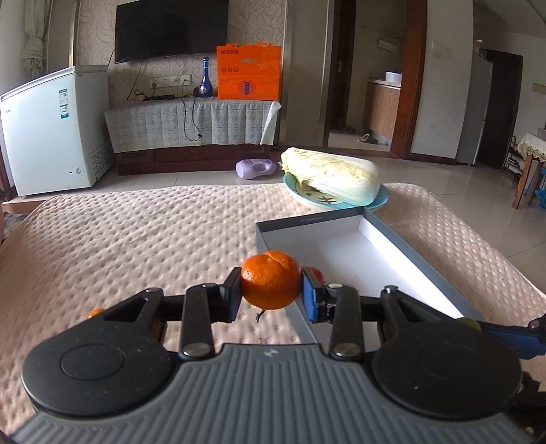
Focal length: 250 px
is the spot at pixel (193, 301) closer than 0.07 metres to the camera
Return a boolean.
false

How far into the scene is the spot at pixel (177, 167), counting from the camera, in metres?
about 1.717 metres

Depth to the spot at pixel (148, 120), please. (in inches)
about 59.7 inches

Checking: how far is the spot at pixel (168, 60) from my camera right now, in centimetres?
about 166.2 centimetres

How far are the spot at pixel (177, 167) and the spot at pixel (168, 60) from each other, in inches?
about 36.1 inches

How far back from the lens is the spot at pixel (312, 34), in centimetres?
about 170.8 centimetres

